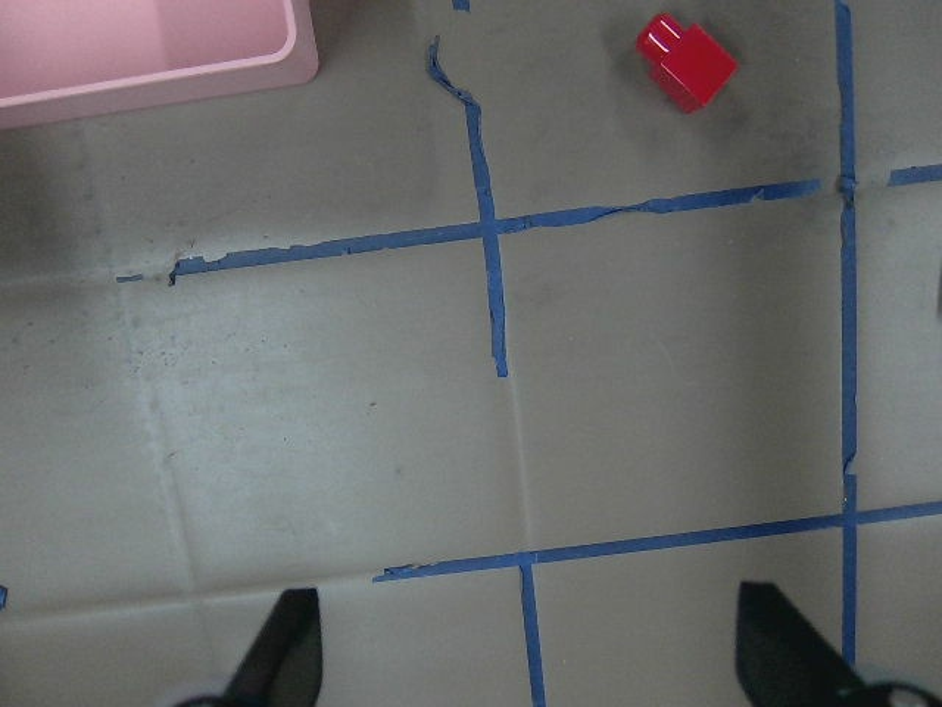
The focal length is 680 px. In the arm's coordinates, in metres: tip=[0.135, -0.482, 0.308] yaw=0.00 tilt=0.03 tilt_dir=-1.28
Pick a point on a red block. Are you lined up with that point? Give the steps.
Red block: pixel (692, 67)
Where the gripper would land: (488, 372)
Gap right in the picture ~ 0.124 m
Gap up in the picture ~ 0.188 m
Picture right, in the arm's axes = (cos(yaw), sin(yaw)) = (cos(0.00), sin(0.00)) = (1.000, 0.000)
Picture up, in the arm's axes = (-sin(yaw), cos(yaw)) = (0.000, 1.000)
Move = gap right * picture right + gap up * picture up = 0.124 * (1.000, 0.000) + 0.188 * (0.000, 1.000) = (0.124, 0.188) m
Goal = tip + move = (0.135, -0.482) + (0.124, 0.188) = (0.259, -0.294) m
Length of the move = sqrt(0.124**2 + 0.188**2) = 0.225 m
Lined up (within 0.02 m)? 0.225 >= 0.02, so no
